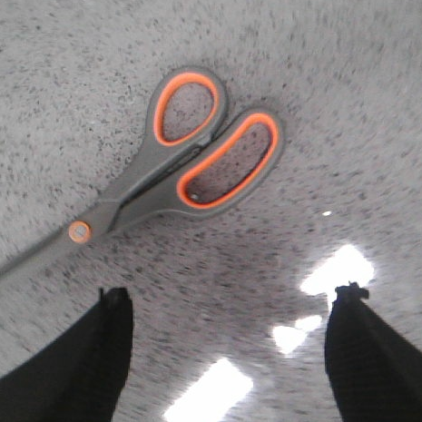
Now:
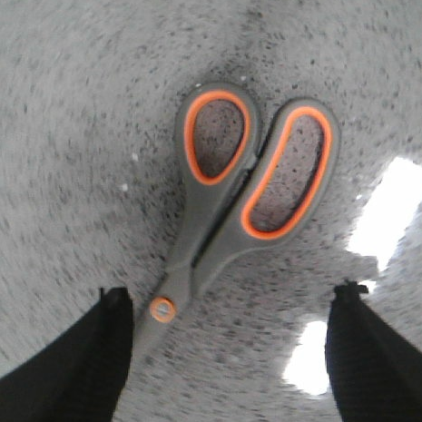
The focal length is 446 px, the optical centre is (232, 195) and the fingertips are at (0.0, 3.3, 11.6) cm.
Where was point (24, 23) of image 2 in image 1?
out of view
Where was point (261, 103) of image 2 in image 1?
[232, 101]
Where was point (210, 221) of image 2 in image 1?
[151, 175]
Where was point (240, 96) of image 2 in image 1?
[217, 87]
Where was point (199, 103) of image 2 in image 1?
[182, 78]
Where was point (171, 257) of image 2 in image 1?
[107, 192]
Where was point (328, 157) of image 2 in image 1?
[267, 161]
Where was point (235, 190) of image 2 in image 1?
[183, 160]
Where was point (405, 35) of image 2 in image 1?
[361, 93]
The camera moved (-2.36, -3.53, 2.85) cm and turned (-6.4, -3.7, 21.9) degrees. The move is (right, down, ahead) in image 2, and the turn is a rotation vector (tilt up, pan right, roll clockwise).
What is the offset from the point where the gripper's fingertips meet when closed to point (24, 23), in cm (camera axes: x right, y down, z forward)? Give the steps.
Match in image 1: out of view, so can't triangulate
Depth ≈ 23.0 cm
Right of the camera ≈ -10.5 cm
Down from the camera ≈ -8.8 cm
From the fingertips = (right, down, depth) − fingertips = (-10.5, -8.8, 23.0) − (0.0, 3.3, 11.6) = (-10.5, -12.1, 11.4) cm
Between the fingers? no
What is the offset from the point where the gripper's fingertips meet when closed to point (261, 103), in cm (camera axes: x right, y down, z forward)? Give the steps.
Match in image 1: (232, 101)
Lens distortion: small
With the camera's turn undone = (232, 101) rotated by (6.4, 3.7, -21.9) degrees = (215, 50)
Shift in y = 50 − 103 = -53 px
Pixels from centre = 50 − 195 = -145 px
Depth = (focal length × move down − pixels from centre × move ahead) ÷ shift = (446 × (-3.53) − (-145) × 2.85) ÷ (-53) = (-1574.38 − (-413.25)) ÷ (-53) = -1161.13 ÷ (-53) = 21.9 cm
Right of the camera = (x − centre x) × depth ÷ focal length = (261 − 232) × 21.9 ÷ 446 = 1.4 cm
Down from the camera = (y − centre y) × depth ÷ focal length = (103 − 195) × 21.9 ÷ 446 = -4.5 cm
From the fingertips = (right, down, depth) − fingertips = (1.4, -4.5, 21.9) − (0.0, 3.3, 11.6) = (1.4, -7.8, 10.3) cm
Between the fingers? no
